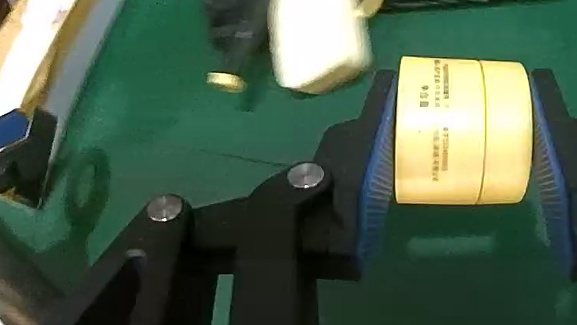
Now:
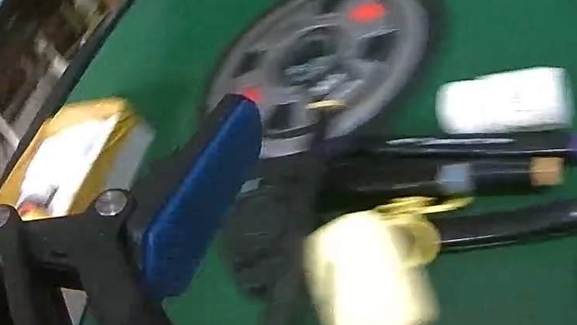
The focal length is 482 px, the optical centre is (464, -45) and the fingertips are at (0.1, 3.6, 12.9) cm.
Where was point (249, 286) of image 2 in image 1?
[217, 36]
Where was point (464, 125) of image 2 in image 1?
out of view
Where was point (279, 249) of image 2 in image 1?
[247, 3]
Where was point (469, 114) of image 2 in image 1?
out of view
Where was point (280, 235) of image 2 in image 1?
out of view
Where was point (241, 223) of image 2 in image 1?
out of view
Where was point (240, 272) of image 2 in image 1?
[213, 28]
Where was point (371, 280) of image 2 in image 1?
[316, 21]
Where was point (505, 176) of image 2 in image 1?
out of view
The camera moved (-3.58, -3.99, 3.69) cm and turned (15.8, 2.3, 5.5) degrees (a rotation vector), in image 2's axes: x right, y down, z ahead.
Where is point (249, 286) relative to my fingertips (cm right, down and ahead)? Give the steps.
Match in image 1: (217, 36)
Lens distortion: too large to triangulate
Depth: about 19.0 cm
Right of the camera: about -11.3 cm
Down from the camera: about 17.4 cm
Offset = (right, down, depth) - fingertips = (-11.3, 17.4, 19.0) - (0.1, 3.6, 12.9) = (-11.4, 13.8, 6.1) cm
Between the fingers? no
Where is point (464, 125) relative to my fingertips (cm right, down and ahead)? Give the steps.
Match in image 1: out of view, so can't triangulate
Depth: about 24.9 cm
Right of the camera: about 0.0 cm
Down from the camera: about 9.2 cm
Offset = (right, down, depth) - fingertips = (0.0, 9.2, 24.9) - (0.1, 3.6, 12.9) = (-0.1, 5.6, 12.0) cm
Between the fingers? no
